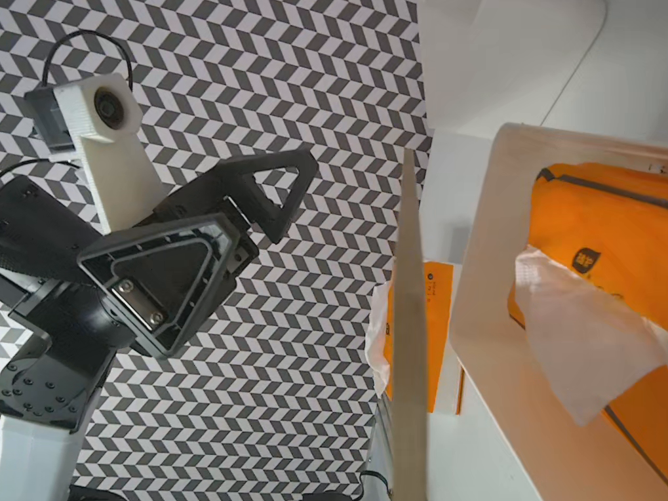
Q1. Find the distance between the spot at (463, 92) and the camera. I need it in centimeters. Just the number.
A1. 36.5

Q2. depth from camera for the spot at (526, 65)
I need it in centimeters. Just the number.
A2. 33.7

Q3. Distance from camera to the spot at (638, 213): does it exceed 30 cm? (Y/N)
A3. N

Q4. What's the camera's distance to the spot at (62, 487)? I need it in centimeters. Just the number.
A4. 40.4

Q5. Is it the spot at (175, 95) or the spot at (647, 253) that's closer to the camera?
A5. spot at (647, 253)

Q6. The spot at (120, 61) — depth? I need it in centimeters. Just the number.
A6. 63.0

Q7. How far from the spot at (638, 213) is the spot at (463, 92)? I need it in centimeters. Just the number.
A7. 24.6

